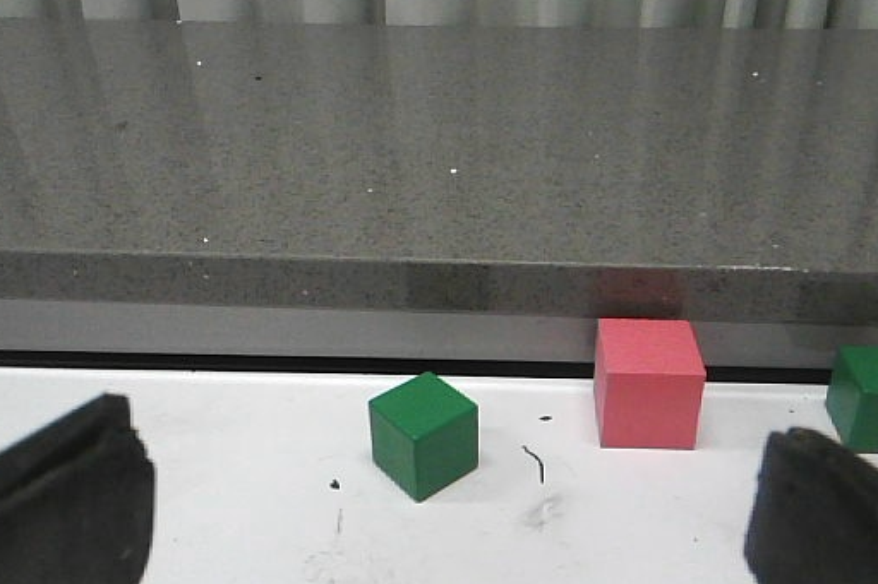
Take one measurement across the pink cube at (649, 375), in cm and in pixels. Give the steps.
Real size ≈ 8.1 cm
Edge pixels: (647, 448), (652, 321)
Size in the image = √((652 - 647)² + (448 - 321)²) = 127 px
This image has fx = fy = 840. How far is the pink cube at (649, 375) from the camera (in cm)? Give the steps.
Depth = focal length · real size / size in the image = 840 · 8.1 / 127 = 53.6 cm
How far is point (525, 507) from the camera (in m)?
0.49
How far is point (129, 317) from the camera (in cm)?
59.6
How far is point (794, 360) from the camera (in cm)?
58.1
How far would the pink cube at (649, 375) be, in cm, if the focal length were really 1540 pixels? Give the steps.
Depth = focal length · real size / size in the image = 1540 · 8.1 / 127 = 98.2 cm
